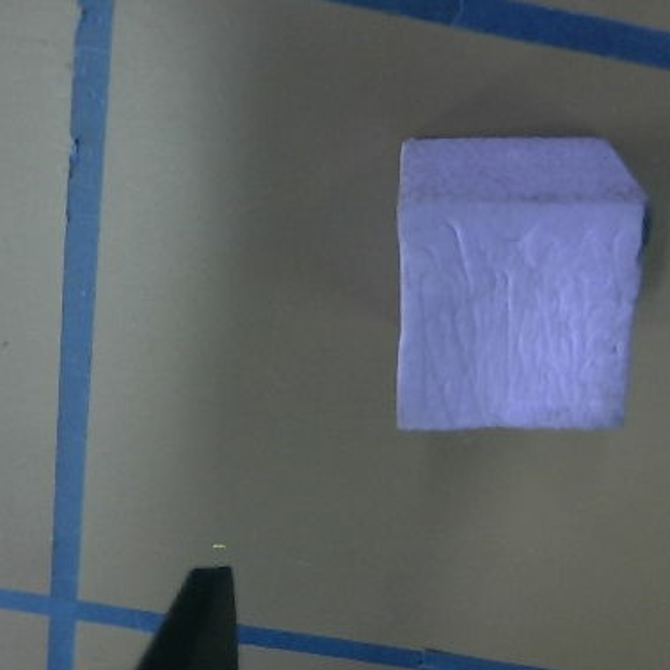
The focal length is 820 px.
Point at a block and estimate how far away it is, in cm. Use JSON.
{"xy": [519, 230], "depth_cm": 18.7}
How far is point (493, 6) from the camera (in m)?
0.225
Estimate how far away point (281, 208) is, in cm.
24.8
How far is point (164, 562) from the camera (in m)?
0.300
